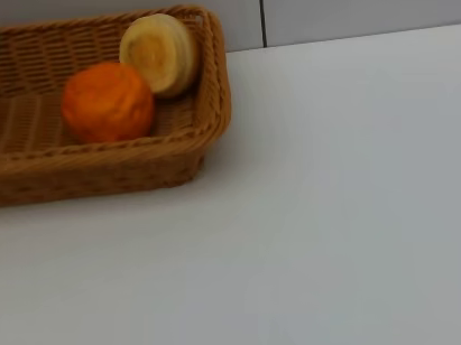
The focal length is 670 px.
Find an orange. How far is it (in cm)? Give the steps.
Pixel: (107, 103)
Edge pixels: (62, 102), (153, 102)
Size in pixels = 153 - 62 = 91 px
Real size ≈ 7.1 cm
Depth = focal length · real size / size in pixels = 670 · 7.1 / 91 = 52.3 cm
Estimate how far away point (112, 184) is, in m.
0.530
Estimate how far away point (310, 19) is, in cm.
66.3
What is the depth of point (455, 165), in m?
0.542
